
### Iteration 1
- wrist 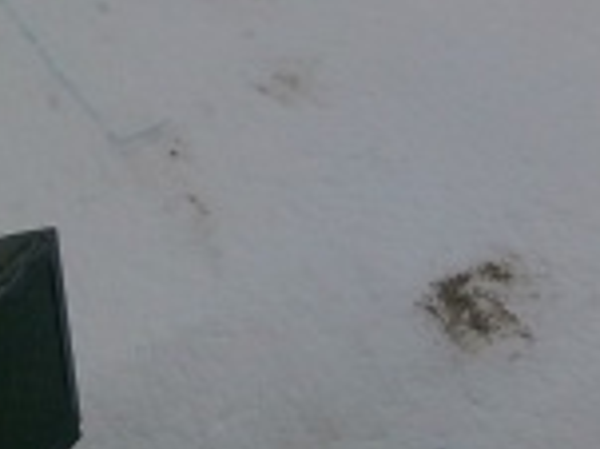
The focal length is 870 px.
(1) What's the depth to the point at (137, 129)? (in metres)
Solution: about 0.20 m
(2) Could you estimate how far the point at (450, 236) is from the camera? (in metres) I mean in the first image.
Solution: about 0.19 m

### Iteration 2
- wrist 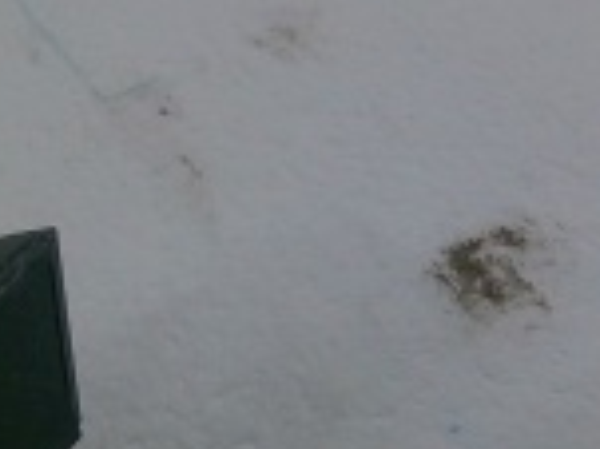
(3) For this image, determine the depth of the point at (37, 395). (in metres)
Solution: about 0.09 m

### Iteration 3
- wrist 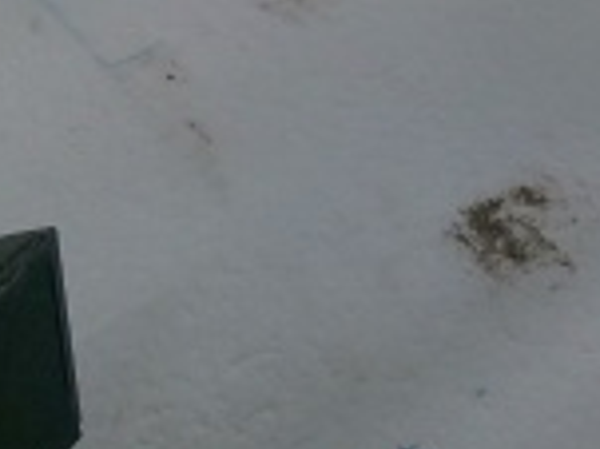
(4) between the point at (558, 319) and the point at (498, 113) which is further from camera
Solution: the point at (498, 113)
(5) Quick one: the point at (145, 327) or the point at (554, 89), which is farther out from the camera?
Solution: the point at (554, 89)
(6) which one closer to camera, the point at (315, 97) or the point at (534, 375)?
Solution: the point at (534, 375)
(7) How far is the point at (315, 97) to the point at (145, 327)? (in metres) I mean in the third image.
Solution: about 0.06 m
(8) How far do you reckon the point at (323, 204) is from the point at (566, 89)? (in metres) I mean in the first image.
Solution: about 0.07 m
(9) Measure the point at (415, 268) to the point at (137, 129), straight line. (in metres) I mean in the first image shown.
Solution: about 0.07 m
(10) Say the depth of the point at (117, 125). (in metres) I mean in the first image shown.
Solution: about 0.21 m
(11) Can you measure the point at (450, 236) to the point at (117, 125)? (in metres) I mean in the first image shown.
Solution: about 0.08 m
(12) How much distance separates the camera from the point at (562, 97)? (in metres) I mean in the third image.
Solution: about 0.18 m
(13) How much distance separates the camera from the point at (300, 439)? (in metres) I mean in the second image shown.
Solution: about 0.15 m
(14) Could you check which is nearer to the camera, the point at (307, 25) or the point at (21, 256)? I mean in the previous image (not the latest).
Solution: the point at (21, 256)
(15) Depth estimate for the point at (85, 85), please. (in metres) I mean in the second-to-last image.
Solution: about 0.19 m
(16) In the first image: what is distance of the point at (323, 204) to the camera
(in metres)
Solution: about 0.19 m
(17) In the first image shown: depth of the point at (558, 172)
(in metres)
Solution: about 0.20 m
